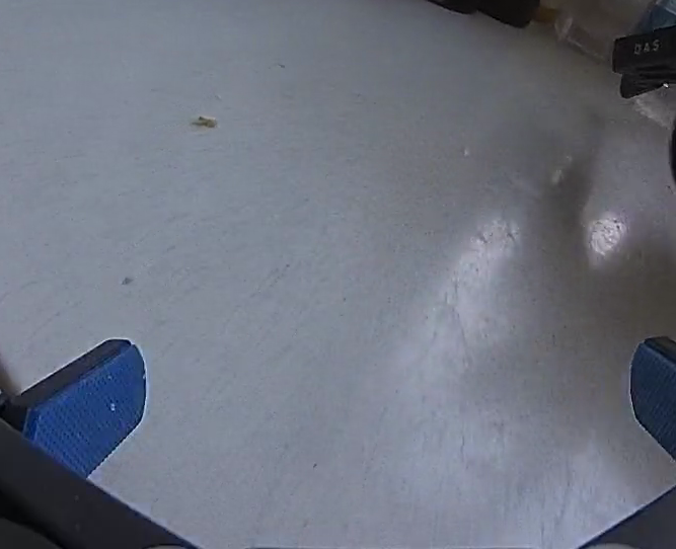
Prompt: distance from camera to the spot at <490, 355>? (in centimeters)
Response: 19.8 centimeters.

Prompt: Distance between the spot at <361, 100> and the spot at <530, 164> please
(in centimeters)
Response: 7.6 centimeters.

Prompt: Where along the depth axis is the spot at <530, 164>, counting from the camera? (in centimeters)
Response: 30.0 centimeters.

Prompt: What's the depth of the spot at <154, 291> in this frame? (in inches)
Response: 6.6 inches.

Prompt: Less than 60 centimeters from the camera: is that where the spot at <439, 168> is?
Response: Yes.

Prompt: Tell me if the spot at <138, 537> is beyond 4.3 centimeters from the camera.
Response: Yes.

